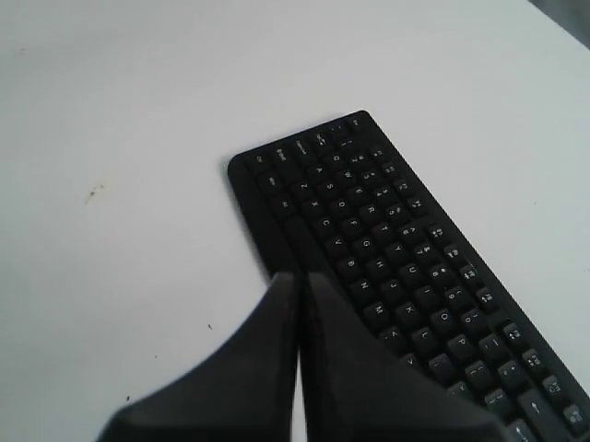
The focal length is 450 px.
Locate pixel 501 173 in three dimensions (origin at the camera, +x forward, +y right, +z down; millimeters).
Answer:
(420, 190, -27)

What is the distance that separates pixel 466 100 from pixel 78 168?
0.375 meters

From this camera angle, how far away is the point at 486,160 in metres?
0.427

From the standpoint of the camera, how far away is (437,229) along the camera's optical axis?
1.161 feet

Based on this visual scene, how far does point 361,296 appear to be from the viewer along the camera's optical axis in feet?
1.050

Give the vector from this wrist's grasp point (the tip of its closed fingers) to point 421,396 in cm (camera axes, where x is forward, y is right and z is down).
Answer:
(-5.8, 1.6, -0.7)

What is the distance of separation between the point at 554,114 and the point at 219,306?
1.260 ft

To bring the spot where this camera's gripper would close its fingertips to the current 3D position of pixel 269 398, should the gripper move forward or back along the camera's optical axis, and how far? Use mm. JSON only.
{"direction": "back", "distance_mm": 61}

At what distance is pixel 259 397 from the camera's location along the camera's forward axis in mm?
60

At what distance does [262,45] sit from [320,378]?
463 millimetres

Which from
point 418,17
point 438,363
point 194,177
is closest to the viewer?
point 438,363

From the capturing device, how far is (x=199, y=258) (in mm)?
349

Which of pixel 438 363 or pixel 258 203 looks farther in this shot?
pixel 258 203

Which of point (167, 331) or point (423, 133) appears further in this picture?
point (423, 133)

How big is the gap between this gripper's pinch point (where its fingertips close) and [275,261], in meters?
0.220

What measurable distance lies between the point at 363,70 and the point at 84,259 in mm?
325

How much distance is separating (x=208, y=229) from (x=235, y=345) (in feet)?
0.954

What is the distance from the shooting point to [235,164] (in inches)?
15.13

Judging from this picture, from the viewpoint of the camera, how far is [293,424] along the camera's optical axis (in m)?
0.291

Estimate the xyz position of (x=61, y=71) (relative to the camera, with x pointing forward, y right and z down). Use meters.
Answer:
(0.445, -0.226, -0.128)

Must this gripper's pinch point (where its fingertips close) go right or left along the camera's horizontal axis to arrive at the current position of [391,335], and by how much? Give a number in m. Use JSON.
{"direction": "right", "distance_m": 0.064}

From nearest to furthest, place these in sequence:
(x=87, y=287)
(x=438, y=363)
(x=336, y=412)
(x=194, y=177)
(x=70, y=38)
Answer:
(x=336, y=412), (x=438, y=363), (x=87, y=287), (x=194, y=177), (x=70, y=38)

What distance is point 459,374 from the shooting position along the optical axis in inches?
11.62

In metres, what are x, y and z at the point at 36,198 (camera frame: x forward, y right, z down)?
(0.368, -0.207, -0.003)

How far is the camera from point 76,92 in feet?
1.417

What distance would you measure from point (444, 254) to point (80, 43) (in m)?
0.407

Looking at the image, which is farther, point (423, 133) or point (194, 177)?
point (423, 133)
